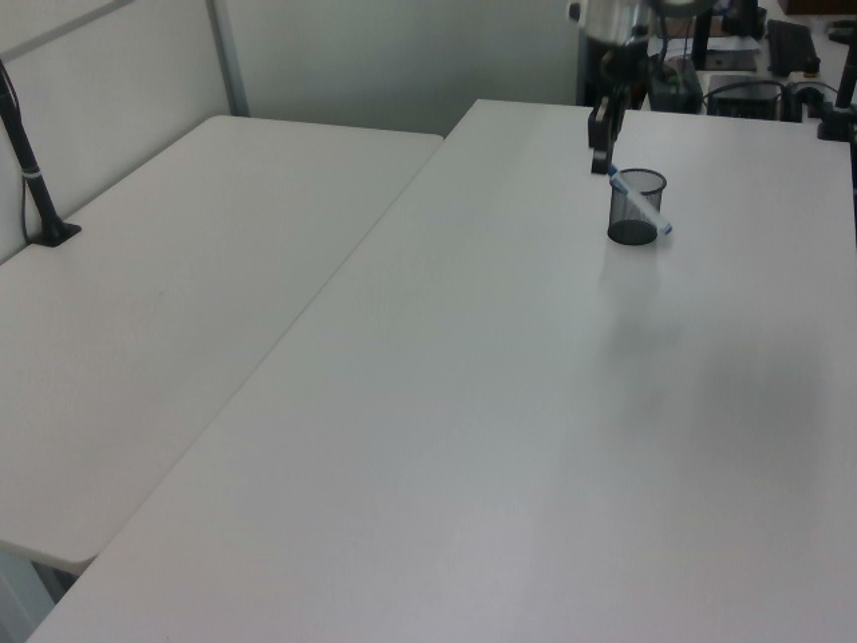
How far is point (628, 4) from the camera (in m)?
0.963
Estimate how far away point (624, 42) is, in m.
1.000
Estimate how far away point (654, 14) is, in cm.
98.2
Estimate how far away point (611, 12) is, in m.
0.974
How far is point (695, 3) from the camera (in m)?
0.854
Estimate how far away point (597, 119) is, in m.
1.028
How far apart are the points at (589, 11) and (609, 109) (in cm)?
12.1
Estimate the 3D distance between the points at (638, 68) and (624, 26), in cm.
6.3
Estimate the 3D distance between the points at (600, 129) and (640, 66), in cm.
9.0
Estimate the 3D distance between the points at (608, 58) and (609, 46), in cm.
2.6
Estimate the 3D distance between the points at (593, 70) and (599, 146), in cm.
9.8
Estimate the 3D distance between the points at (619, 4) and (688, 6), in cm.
12.6
